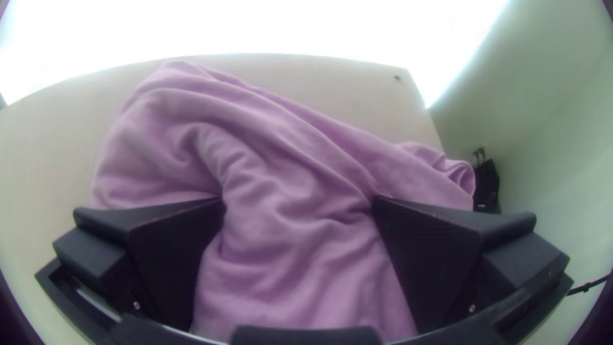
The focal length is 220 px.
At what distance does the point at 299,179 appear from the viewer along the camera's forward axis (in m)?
0.09

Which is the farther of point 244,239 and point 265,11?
point 265,11

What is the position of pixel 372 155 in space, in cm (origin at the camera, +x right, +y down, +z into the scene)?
(3.1, 0.4, 10.2)

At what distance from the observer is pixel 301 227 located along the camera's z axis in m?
0.08

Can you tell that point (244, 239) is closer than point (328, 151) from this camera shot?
Yes

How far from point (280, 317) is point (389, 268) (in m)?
0.05

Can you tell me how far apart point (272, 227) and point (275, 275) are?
0.02m

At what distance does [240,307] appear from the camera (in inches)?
2.48

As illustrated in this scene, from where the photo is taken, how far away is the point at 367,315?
70 millimetres

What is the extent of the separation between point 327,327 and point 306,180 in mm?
63

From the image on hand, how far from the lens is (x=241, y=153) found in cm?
9.3

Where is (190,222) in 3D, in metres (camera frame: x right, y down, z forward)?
(-0.038, 0.025, 0.061)

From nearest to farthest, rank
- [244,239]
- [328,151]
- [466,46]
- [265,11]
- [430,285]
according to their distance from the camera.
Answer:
[430,285], [244,239], [328,151], [265,11], [466,46]

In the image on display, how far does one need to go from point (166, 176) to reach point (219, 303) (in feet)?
0.20

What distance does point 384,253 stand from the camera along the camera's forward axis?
0.09 metres

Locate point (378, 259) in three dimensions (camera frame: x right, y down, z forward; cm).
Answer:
(3.1, 5.0, 8.4)

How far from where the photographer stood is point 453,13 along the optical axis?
30.9 centimetres

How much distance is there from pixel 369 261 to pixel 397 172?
0.04 m

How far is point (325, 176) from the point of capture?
9.3 centimetres

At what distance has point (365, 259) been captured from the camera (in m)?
0.08

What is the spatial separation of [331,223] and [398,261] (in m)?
0.03

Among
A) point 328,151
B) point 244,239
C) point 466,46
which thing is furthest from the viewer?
point 466,46
